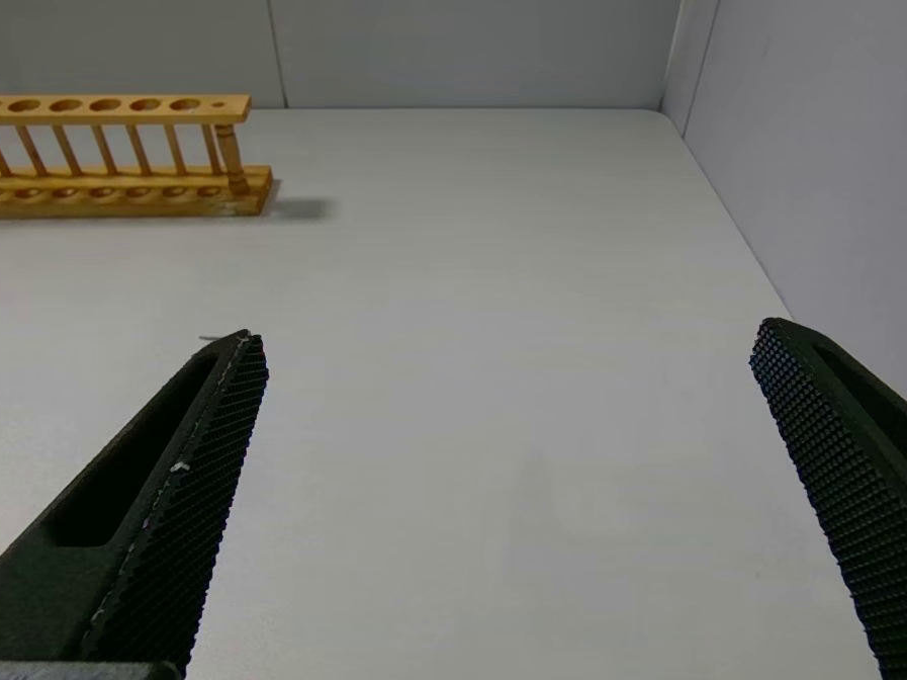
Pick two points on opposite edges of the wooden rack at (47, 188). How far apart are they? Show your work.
Real size ≈ 9.2 cm
Edge pixels: (39, 96), (39, 217)
Size in pixels = 217 - 96 = 121 px
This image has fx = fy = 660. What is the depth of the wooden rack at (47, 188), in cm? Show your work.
Distance from the camera = focal length · real size / size in pixels = 660 · 9.2 / 121 = 50.2 cm
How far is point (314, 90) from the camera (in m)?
0.74
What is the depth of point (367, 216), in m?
0.57
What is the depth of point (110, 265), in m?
0.48
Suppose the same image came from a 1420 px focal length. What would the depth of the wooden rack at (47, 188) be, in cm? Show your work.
Distance from the camera = focal length · real size / size in pixels = 1420 · 9.2 / 121 = 108.0 cm
